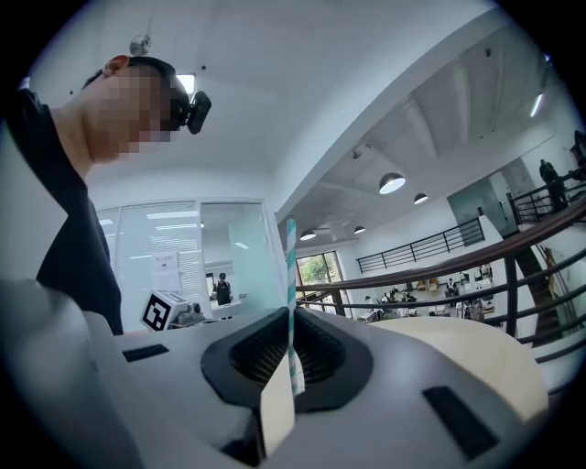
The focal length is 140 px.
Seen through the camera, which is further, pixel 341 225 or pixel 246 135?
pixel 341 225

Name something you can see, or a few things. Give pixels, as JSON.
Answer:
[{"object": "straw", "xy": [290, 267]}]

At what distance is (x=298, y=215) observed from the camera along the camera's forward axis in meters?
5.223

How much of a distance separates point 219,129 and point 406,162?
18.043 feet

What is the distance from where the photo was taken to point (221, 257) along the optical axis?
1.969 m

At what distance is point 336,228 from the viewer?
4.802m

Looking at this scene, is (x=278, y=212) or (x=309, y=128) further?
(x=278, y=212)

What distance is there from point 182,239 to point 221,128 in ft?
5.994

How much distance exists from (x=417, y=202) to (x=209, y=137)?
608.5 cm

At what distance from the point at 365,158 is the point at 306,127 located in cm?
287.1

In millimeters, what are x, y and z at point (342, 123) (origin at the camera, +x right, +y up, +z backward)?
(423, 981, -949)

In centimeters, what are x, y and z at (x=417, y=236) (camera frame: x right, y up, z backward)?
(528.0, 4.7, -476.2)

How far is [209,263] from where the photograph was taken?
6.077ft

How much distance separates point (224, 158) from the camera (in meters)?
1.946

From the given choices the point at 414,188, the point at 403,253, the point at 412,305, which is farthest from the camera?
the point at 403,253

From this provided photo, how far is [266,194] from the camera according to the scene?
6.991 feet

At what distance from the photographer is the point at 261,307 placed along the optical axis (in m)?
1.940

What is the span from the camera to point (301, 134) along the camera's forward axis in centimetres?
146.0
